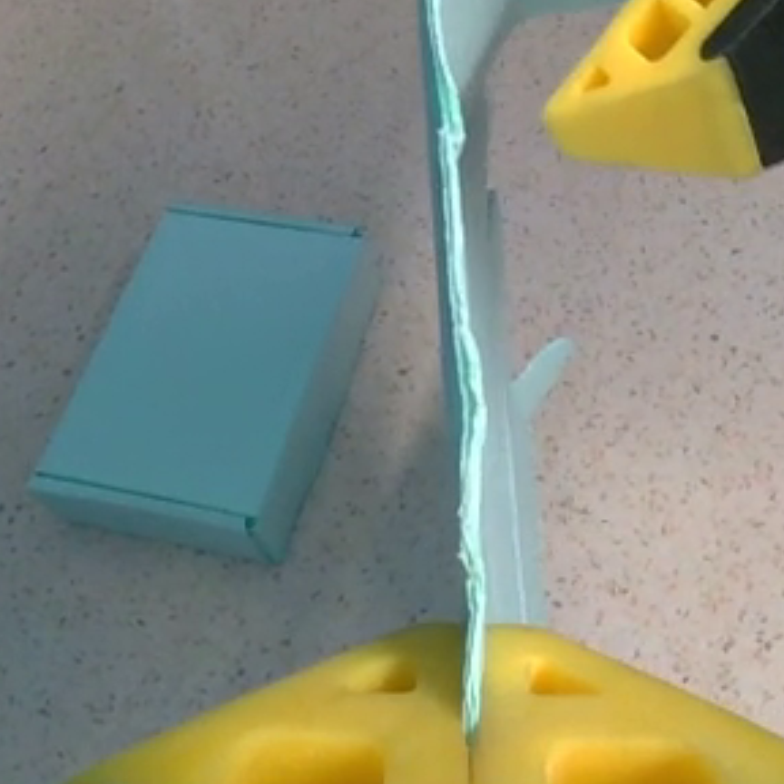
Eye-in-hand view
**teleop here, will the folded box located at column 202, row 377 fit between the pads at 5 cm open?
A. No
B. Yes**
A

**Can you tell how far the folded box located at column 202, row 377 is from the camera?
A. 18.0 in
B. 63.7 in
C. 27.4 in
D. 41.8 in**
A

